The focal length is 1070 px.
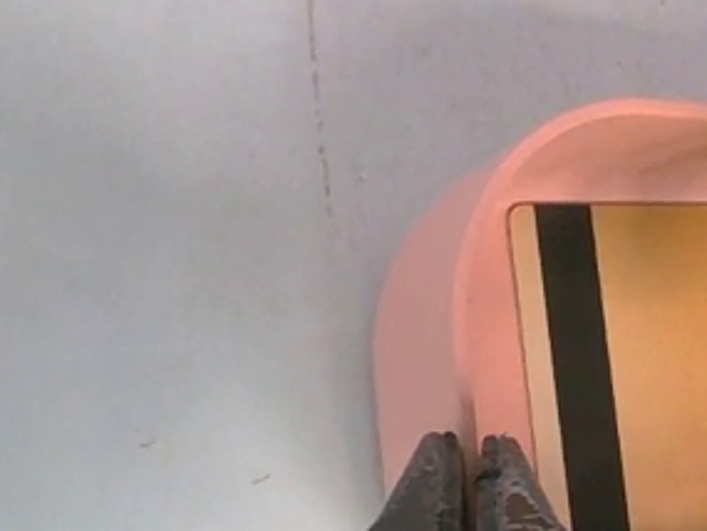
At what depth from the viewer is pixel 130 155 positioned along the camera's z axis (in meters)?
0.184

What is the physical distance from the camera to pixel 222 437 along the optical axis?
179mm

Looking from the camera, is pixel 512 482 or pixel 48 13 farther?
pixel 48 13

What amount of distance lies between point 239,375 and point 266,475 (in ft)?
0.057

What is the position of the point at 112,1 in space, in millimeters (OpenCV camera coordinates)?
(-39, -44, 188)

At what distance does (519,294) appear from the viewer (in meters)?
0.192

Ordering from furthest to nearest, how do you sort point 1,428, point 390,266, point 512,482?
point 390,266 → point 1,428 → point 512,482

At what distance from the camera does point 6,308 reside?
17.3 centimetres

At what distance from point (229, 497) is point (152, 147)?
0.196 feet

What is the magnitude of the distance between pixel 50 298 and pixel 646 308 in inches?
4.20

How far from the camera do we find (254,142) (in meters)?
0.191

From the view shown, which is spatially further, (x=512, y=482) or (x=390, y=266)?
(x=390, y=266)

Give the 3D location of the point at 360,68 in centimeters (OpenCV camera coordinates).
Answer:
(0.2, -3.6, 20.1)

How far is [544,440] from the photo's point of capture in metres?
0.190

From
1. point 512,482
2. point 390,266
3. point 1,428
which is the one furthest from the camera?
point 390,266

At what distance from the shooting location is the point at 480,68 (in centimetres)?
20.9

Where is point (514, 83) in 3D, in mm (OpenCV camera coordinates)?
(32, -36, 211)

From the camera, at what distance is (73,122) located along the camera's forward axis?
0.182m

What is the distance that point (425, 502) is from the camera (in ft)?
0.376

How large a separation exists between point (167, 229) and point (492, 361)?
0.198 ft

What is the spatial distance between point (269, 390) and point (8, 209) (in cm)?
5.0

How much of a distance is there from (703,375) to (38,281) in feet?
0.403
